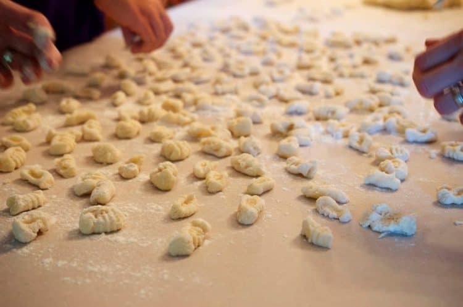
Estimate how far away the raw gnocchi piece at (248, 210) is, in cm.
39.4
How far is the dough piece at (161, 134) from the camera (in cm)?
50.9
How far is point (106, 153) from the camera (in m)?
0.470
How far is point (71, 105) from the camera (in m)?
0.564
